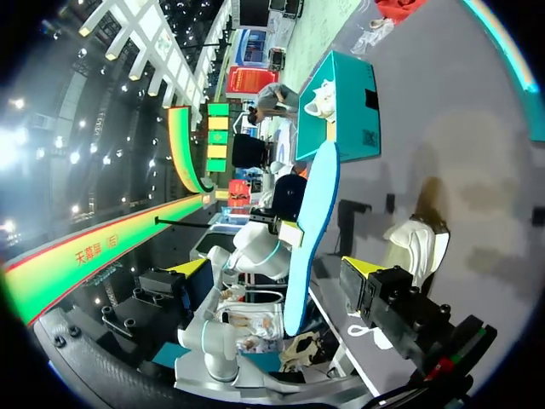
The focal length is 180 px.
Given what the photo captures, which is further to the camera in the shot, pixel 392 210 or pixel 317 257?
pixel 317 257

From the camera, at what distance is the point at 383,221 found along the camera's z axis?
38.9 cm

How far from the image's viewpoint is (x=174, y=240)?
277.99 inches

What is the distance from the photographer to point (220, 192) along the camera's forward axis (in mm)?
8341

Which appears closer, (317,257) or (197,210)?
(317,257)

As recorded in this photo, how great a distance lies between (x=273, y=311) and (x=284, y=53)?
823.6cm

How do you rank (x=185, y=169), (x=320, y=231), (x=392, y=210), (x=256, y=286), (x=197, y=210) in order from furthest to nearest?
(x=197, y=210), (x=185, y=169), (x=256, y=286), (x=392, y=210), (x=320, y=231)

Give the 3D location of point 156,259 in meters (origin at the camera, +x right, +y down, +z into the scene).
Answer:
(-5.305, 2.813, 6.475)

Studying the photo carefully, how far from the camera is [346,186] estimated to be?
59.4 cm

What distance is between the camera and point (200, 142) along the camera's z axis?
7719 mm

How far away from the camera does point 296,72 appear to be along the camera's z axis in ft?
13.75

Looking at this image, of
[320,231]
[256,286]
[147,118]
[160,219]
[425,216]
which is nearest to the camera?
[320,231]

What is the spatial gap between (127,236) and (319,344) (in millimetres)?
6638

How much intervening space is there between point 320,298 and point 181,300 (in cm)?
78.5

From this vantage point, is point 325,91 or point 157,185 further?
point 157,185

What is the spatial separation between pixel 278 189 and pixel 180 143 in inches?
320.28

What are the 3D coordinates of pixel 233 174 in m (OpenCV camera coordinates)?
(-1.885, -1.035, 8.150)

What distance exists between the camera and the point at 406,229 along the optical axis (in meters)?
0.21

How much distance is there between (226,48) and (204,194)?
7680mm

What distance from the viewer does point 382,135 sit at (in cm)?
39.5

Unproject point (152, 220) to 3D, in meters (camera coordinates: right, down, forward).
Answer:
(-5.029, 0.974, 6.193)

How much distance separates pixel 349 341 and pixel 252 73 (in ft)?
28.70

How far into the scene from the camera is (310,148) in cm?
74.8
